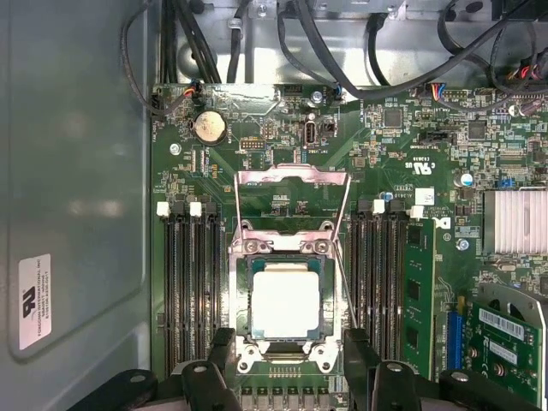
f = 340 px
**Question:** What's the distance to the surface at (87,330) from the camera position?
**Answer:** The camera is 152 mm from the surface at (87,330).

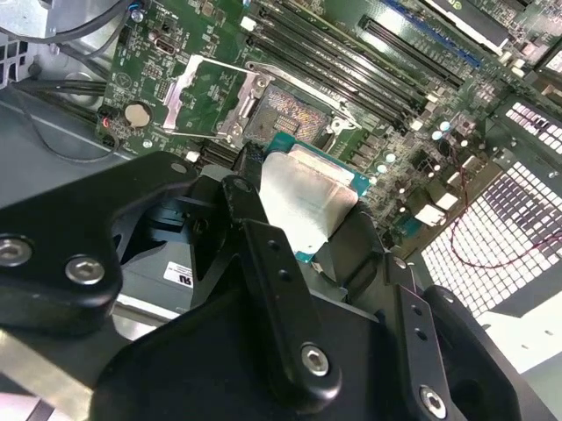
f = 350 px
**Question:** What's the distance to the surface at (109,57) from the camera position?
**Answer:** The camera is 278 mm from the surface at (109,57).

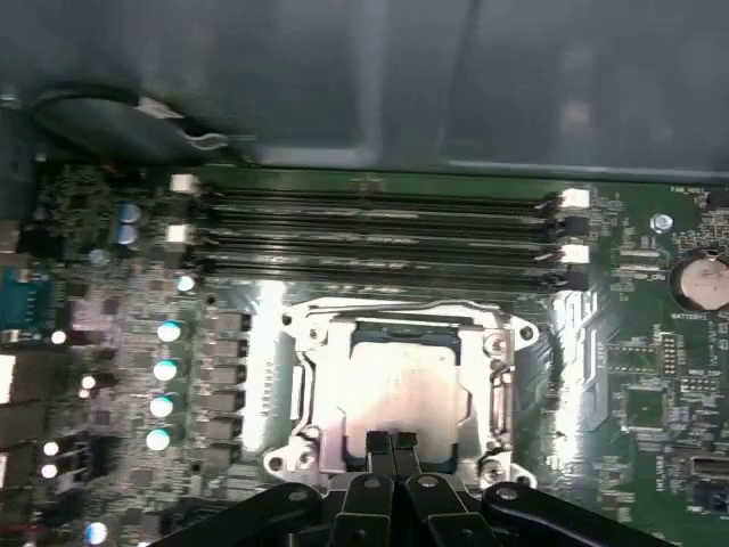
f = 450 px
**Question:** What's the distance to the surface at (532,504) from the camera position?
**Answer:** The camera is 104 mm from the surface at (532,504).

